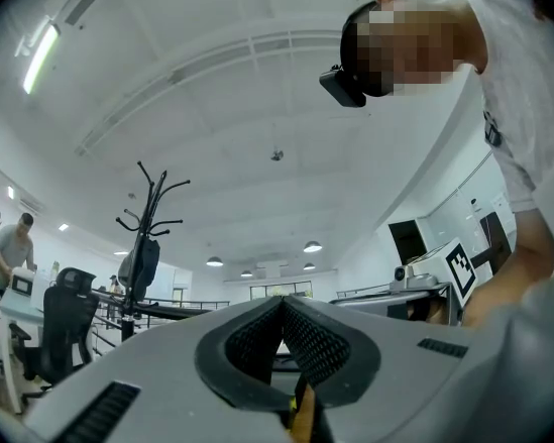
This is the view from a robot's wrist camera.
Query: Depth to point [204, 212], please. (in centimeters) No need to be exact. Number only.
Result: 488
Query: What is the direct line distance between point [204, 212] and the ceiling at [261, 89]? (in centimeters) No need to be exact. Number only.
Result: 401
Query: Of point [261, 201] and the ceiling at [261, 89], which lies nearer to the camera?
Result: ceiling at [261, 89]
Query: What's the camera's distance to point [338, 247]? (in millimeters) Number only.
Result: 6703
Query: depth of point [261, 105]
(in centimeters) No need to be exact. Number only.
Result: 240
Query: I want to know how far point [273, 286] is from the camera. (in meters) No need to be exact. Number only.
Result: 7.60
